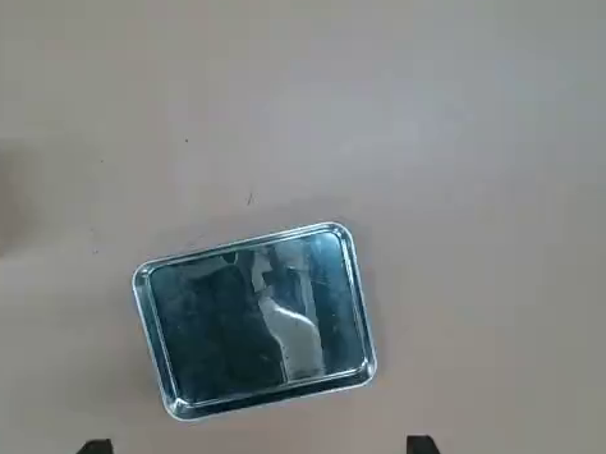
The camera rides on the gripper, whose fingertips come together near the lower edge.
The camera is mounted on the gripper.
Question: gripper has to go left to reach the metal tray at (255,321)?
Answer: Yep.

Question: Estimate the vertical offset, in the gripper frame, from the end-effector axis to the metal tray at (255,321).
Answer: Down by 6.3 cm.

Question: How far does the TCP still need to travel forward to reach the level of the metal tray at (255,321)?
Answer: Around 44.1 cm.

